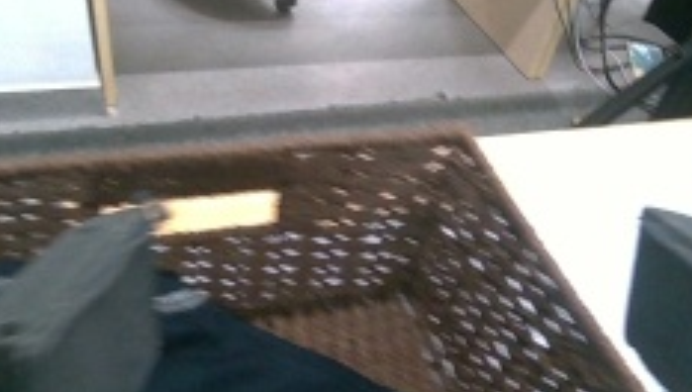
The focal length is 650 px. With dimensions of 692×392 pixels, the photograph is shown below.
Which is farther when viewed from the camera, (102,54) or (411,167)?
(102,54)

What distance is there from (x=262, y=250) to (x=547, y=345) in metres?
0.142

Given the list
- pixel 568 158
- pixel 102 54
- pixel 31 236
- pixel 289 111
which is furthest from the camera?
pixel 289 111

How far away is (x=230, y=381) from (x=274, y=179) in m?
0.096

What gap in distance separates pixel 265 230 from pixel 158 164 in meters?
0.067

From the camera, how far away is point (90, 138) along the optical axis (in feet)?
4.541

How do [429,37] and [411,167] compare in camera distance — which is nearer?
[411,167]

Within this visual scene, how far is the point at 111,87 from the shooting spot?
142.5cm

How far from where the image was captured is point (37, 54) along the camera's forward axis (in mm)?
1299

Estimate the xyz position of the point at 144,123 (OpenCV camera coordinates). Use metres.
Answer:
(-0.459, -0.164, 1.447)

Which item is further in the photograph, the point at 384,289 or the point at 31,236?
the point at 384,289

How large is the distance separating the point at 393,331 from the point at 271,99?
130.0 cm

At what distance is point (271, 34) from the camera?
6.030 feet

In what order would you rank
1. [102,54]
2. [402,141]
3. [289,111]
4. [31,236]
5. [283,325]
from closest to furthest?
[31,236]
[402,141]
[283,325]
[102,54]
[289,111]

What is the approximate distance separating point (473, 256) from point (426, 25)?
1816 millimetres

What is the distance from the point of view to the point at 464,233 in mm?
313

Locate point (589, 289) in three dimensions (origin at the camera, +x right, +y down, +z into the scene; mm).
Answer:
(156, 60, 417)

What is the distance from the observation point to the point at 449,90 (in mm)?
1758

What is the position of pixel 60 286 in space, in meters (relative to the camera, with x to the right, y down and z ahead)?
(-0.032, 0.010, 0.071)

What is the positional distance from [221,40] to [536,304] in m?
1.629

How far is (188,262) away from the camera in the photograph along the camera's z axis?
31.4cm

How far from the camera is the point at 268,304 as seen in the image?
1.130 ft

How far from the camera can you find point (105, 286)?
0.240ft
